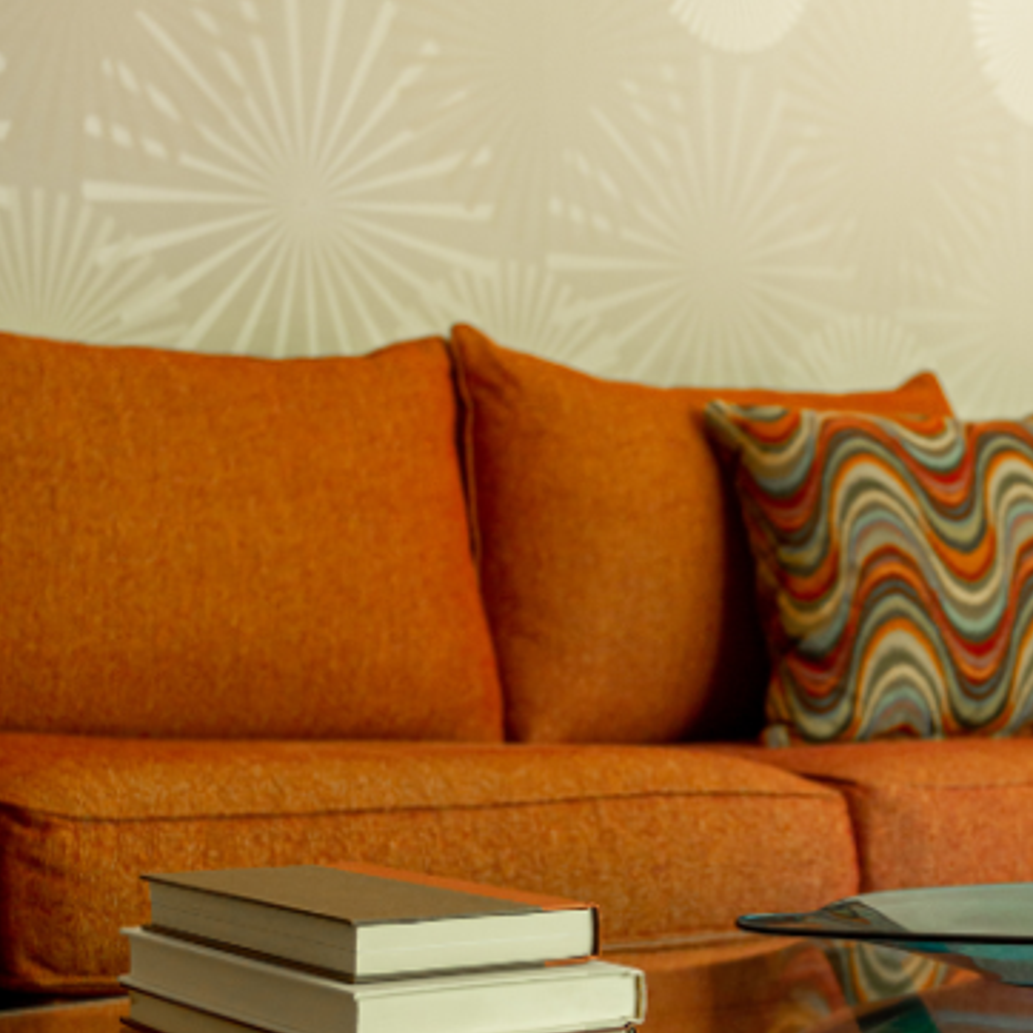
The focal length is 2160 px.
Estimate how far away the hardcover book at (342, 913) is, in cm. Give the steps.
Opposite edges: (150, 896), (595, 953)
Real span ≈ 22.4 cm
Span in pixels = sqrt((595 - 150)^2 + (953 - 896)^2) = 449 px
Distance from the camera = focal length * real span / span in pixels = 2160 * 22.4 / 449 = 107.8 cm
